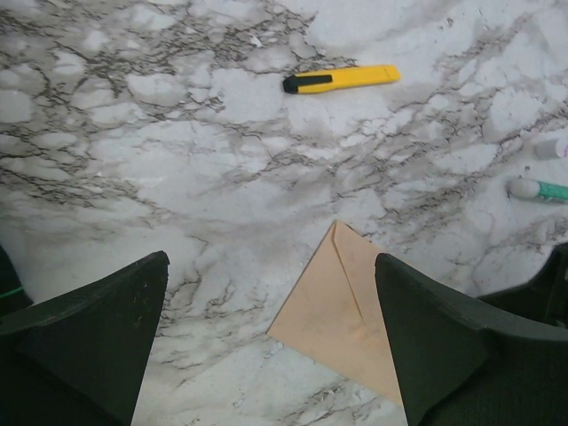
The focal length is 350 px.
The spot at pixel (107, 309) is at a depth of 10 centimetres.
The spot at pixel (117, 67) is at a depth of 24 centimetres.
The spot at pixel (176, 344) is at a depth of 27 centimetres.
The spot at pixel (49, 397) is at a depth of 7 centimetres.
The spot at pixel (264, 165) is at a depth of 28 centimetres.
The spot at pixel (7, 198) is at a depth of 23 centimetres.
